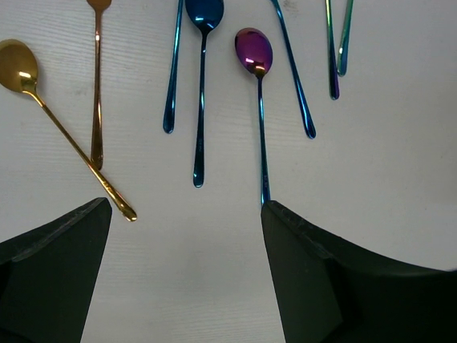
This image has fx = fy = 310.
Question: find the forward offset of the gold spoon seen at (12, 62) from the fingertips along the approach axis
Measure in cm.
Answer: 16.7 cm

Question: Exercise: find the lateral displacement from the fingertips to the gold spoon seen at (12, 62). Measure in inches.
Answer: 6.3 in to the left

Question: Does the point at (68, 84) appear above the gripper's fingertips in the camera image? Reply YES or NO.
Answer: YES

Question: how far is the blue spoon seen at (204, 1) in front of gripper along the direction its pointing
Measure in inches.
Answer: 9.3 in

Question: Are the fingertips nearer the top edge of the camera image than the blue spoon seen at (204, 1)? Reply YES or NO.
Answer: NO

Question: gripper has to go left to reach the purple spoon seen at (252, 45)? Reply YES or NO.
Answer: NO

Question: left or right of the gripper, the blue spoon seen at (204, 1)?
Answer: Right

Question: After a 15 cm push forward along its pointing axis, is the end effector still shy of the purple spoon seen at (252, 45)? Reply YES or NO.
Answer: YES

